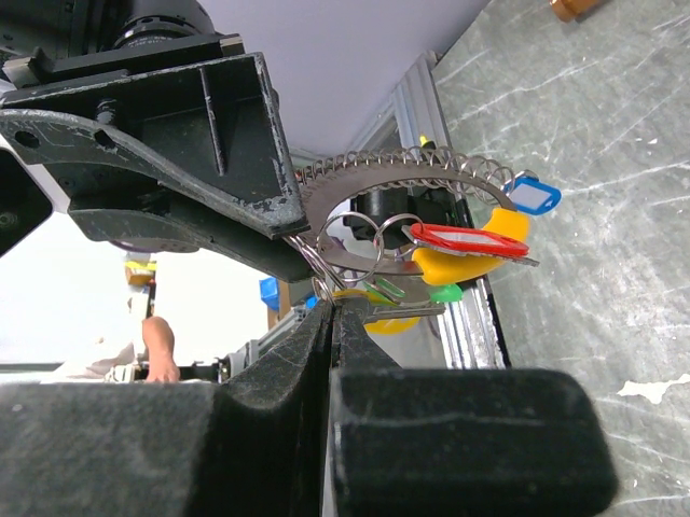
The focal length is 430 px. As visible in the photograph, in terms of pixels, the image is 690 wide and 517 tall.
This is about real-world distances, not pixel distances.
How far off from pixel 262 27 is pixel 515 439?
70.1 cm

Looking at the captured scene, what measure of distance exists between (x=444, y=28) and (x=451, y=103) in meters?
0.133

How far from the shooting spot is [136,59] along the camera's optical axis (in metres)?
0.169

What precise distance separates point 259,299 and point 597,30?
2.661m

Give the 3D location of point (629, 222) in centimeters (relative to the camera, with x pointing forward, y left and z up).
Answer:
(37.6, -24.7, 3.0)

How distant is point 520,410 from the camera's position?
3.3 centimetres

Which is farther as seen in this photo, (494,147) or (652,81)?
(494,147)

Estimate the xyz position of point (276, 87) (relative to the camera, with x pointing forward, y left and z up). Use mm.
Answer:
(723, 131, 287)

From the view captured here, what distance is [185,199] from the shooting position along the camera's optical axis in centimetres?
18.1

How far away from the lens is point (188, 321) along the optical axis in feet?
8.635

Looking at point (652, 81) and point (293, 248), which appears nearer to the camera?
point (293, 248)

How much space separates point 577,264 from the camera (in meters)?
0.412

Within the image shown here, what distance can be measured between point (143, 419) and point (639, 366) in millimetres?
419

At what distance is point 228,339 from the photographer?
2673 millimetres

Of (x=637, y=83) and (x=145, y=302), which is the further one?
(x=145, y=302)

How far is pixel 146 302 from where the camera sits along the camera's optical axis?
2.721 m

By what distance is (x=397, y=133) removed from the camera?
0.756 metres

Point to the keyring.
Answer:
[415, 173]
